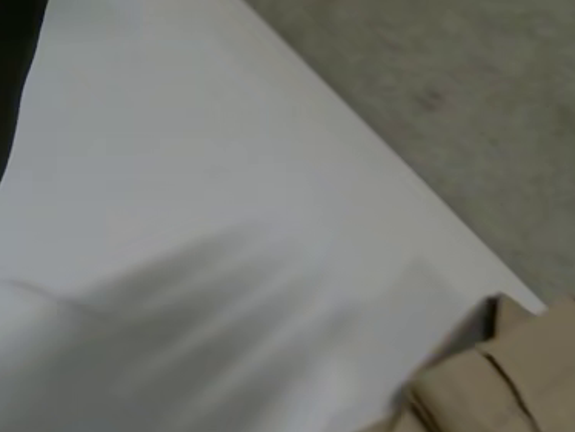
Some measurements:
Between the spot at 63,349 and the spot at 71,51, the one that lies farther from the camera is the spot at 71,51.
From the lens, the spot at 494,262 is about 653 millimeters away.
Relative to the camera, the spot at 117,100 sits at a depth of 382 millimeters.
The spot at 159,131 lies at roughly 389 millimeters from the camera.
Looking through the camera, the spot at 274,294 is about 348 millimeters away.
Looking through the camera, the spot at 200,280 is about 316 millimeters away.
